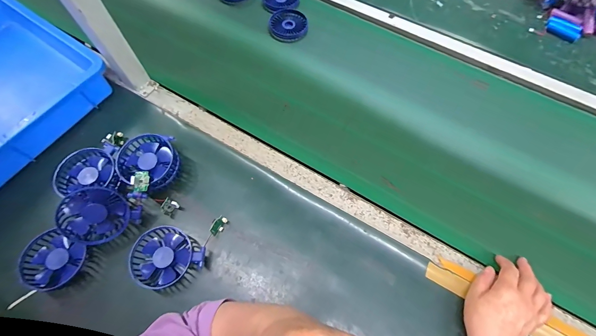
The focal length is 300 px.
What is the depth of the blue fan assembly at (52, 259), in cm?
47.3
